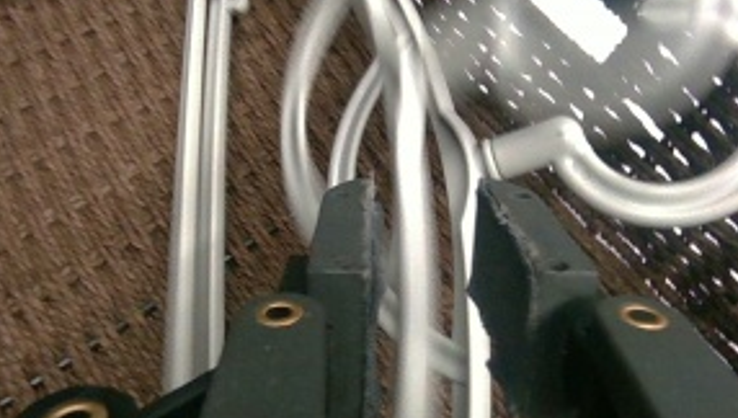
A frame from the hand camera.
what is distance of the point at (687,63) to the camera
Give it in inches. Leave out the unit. 6.7
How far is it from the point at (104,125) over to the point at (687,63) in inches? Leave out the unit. 8.6
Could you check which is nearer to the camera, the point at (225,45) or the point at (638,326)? point at (638,326)
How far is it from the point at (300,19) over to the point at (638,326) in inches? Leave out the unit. 9.4
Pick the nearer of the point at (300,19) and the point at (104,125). point at (104,125)
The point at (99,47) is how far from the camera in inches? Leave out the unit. 9.8
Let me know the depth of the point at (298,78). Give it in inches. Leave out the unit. 10.1
